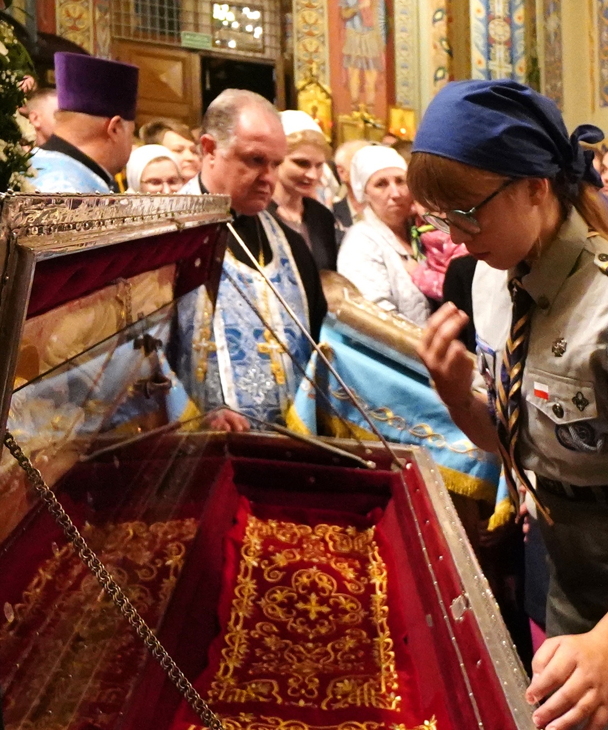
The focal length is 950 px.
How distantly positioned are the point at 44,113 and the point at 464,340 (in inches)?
110

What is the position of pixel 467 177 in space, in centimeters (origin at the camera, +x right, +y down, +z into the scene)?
(21, -24, 121)

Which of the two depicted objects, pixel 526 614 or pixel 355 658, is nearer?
pixel 355 658

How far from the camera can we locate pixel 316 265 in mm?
3775

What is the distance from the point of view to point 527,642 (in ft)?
9.91

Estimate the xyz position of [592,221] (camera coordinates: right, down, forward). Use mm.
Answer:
(422, -210, 1372)

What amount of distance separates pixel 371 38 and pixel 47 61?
4056 millimetres

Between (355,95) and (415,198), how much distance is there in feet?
33.1

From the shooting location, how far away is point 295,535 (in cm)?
243

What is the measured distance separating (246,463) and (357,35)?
9.27 m

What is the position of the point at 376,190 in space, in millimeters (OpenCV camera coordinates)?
(307, -732, 4014)

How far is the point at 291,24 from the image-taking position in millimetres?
10958

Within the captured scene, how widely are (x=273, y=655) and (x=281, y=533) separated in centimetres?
72

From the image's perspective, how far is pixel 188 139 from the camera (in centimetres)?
575

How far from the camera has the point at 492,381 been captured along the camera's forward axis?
1613 mm

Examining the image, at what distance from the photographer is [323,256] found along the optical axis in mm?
4339

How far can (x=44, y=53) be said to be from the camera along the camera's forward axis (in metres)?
8.70

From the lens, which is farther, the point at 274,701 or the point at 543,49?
the point at 543,49

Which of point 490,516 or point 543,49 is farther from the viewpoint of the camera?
point 543,49

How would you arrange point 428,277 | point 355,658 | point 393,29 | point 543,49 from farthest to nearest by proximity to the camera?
point 393,29
point 543,49
point 428,277
point 355,658

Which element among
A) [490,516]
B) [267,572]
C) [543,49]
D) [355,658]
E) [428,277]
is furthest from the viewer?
[543,49]

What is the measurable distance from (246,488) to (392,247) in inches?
56.5

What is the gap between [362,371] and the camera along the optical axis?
315 cm
